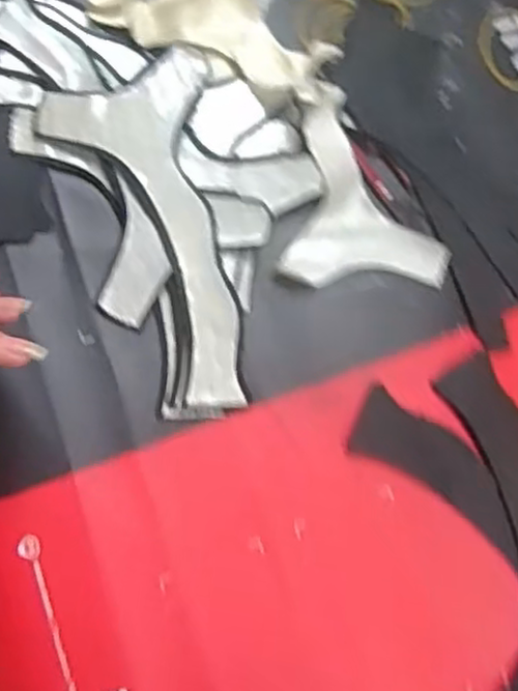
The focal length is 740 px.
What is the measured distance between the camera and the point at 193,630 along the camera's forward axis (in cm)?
38.1

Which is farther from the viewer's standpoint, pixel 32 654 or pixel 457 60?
pixel 457 60

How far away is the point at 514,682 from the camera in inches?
16.30

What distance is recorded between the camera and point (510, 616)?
415 millimetres

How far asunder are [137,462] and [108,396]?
35mm

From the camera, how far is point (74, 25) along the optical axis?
1.247 ft

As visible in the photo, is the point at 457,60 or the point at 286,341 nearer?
the point at 286,341

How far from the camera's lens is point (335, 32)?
420 millimetres

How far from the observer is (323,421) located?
404 millimetres

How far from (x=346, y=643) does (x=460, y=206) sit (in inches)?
9.05

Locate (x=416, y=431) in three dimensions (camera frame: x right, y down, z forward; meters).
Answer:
(0.077, 0.040, 0.411)

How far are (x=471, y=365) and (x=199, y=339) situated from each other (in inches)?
5.72

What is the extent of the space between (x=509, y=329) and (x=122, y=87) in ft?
0.798

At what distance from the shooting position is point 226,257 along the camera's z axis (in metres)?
0.385

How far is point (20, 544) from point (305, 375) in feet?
0.536

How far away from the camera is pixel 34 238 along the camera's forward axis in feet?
1.240

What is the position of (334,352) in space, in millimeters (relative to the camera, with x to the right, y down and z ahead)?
(37, 1, 407)

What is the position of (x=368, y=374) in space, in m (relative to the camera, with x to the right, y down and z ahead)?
(0.054, 0.012, 0.408)

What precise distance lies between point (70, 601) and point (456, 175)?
300mm

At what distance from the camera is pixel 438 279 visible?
41.9 cm
